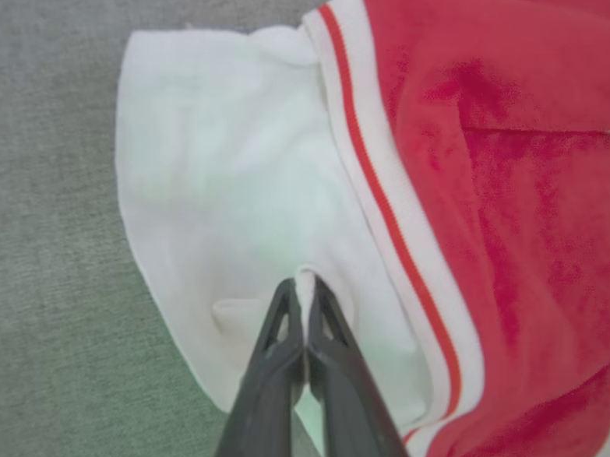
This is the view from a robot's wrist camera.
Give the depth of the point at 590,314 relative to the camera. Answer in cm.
13.0
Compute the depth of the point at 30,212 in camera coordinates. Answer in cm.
11.2
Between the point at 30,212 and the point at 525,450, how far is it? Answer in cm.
18.0
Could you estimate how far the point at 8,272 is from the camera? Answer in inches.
4.3
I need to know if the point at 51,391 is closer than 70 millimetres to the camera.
No.
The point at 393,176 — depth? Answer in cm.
11.5
